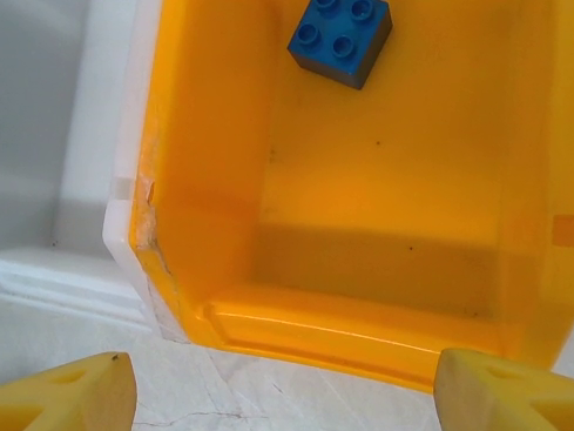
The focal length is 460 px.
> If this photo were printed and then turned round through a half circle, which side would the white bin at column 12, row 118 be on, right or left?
right
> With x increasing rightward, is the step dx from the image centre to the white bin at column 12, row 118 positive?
no
